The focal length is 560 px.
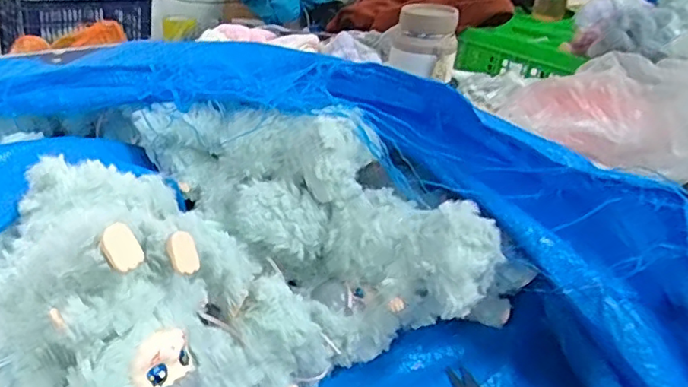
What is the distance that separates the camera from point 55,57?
1.177m

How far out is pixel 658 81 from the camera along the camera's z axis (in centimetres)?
86.8

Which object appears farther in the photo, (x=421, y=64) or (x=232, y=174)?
(x=421, y=64)

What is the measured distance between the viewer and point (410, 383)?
1.599ft

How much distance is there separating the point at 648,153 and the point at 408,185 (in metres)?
0.478

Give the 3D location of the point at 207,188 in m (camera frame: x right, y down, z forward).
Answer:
(-0.136, -0.004, 0.542)

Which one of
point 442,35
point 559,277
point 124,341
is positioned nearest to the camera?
point 124,341

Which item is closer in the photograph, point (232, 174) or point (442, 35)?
point (232, 174)

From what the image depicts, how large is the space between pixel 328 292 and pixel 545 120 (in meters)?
0.485

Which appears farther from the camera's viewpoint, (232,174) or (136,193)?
(232,174)

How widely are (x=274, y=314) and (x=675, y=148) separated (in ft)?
2.111

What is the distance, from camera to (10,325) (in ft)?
0.996

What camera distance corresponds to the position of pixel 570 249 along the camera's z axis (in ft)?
1.667

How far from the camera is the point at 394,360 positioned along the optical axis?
51.0 centimetres

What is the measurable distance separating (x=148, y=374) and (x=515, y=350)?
13.94 inches

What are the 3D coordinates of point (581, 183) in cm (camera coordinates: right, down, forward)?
(19.0, -0.7, 51.6)

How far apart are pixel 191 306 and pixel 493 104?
2.634 ft

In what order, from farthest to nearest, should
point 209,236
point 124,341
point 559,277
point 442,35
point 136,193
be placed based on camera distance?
point 442,35
point 559,277
point 209,236
point 136,193
point 124,341

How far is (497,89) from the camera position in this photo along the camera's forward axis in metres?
1.054

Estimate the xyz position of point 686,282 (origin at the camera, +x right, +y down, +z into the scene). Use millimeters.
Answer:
(268, 73, 513)

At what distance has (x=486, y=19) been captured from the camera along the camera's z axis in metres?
1.263

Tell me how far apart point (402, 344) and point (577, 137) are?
1.523 ft

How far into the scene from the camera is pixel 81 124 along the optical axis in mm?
635
